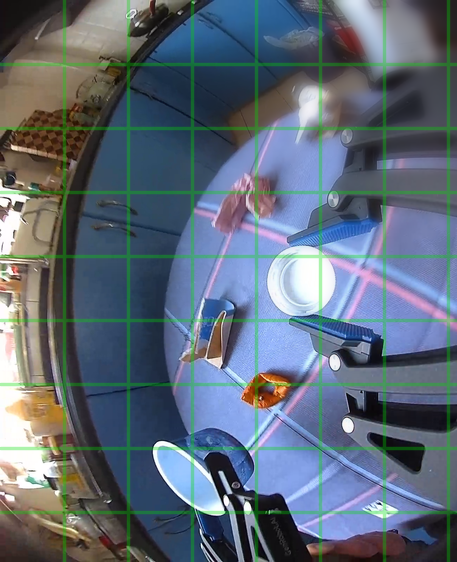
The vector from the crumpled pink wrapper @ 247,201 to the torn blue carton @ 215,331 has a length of 14.2 centimetres.
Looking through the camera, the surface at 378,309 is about 14.8 centimetres away.
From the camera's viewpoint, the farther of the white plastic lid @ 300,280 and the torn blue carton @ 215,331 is the torn blue carton.
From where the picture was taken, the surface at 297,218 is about 20.1 centimetres away.
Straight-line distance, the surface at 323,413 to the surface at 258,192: 23.3 centimetres.
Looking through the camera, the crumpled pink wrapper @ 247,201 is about 21.5 centimetres away.
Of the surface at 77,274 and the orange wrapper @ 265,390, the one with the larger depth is the surface at 77,274.
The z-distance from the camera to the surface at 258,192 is 21.5 centimetres.
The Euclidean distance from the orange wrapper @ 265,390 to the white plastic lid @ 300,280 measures 14.3 centimetres.
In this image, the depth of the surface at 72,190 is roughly 35.3 centimetres.
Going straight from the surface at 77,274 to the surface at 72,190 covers 20.8 centimetres.
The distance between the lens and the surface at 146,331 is 41.8 centimetres.
